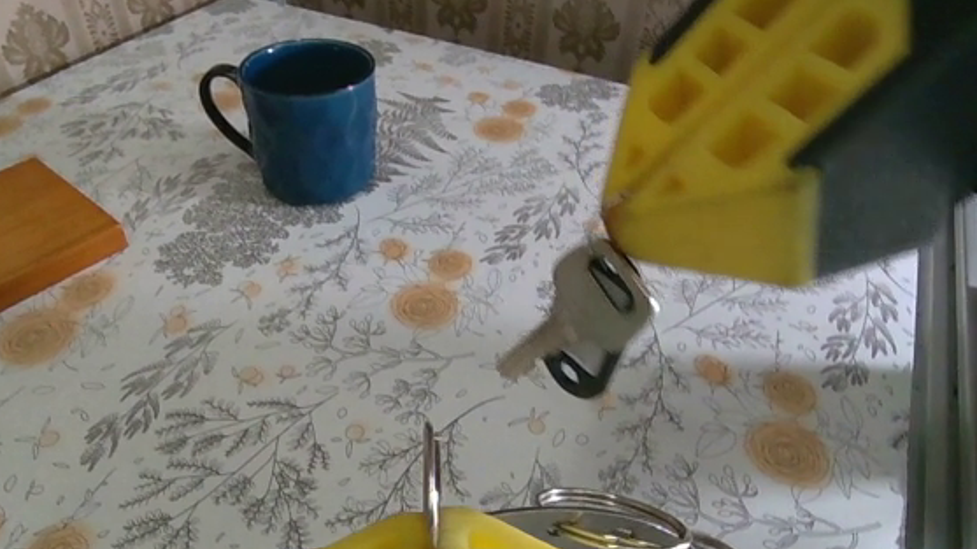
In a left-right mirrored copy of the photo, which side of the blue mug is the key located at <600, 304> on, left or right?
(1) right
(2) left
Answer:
(2)
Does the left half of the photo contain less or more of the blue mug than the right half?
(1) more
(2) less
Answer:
(1)
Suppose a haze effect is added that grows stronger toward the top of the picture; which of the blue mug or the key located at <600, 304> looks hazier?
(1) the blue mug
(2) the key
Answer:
(1)
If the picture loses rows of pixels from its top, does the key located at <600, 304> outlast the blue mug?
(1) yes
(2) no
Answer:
(1)
